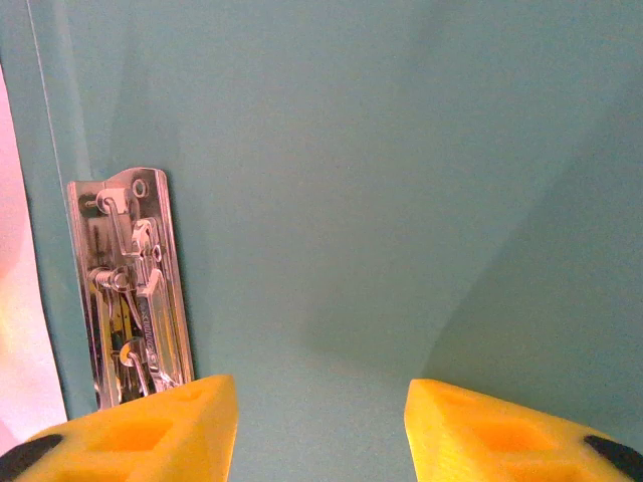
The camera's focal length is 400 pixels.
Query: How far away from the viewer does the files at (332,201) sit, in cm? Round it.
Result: 9
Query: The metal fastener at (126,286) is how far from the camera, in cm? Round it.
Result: 12
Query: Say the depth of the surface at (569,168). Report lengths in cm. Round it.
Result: 7
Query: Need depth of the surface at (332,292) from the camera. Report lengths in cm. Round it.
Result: 10
